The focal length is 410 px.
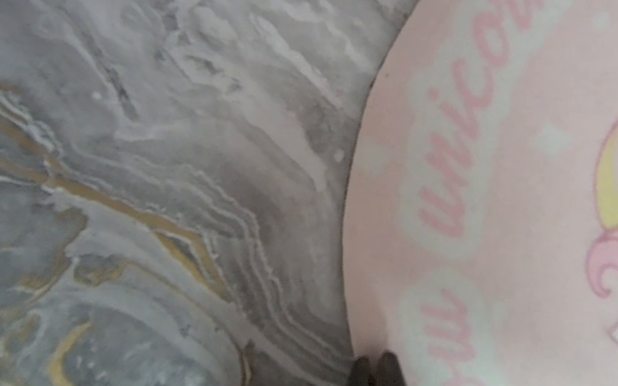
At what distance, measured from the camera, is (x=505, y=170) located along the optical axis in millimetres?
93

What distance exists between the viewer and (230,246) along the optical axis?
96 mm

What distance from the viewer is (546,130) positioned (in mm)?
92

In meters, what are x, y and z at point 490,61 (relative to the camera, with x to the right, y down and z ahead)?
(0.043, -0.029, 0.089)

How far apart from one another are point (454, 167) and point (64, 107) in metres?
0.084

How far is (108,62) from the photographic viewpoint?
0.092 meters

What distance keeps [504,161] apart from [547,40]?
0.030 metres

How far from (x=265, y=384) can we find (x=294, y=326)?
1.3 cm

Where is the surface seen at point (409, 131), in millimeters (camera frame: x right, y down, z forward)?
(23, -13, 92)

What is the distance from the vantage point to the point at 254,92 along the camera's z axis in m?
0.092

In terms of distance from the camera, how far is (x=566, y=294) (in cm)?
9.7

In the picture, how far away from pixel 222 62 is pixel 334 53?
24 millimetres

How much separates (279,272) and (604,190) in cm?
8.1

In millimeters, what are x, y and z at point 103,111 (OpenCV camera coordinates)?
(-42, -17, 93)

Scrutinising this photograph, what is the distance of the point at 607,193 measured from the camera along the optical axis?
9.4 cm

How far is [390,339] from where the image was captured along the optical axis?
0.322ft

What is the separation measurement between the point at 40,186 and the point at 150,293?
0.098 ft

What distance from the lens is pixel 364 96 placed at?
92mm
